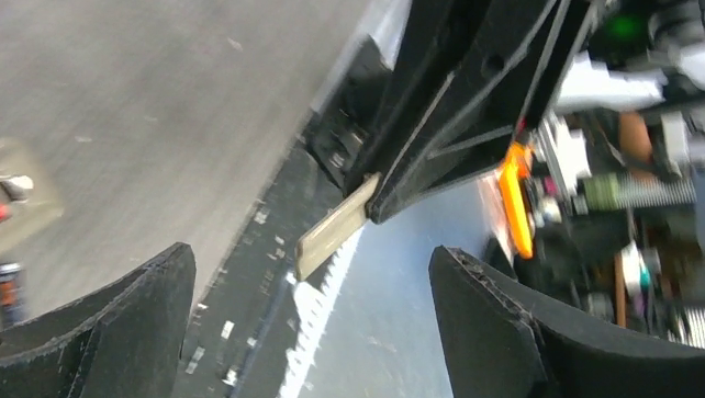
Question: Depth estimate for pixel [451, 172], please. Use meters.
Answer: About 0.232 meters.

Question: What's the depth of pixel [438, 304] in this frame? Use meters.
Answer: Estimated at 0.141 meters.

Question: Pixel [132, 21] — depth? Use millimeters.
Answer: Looks like 304 millimeters.

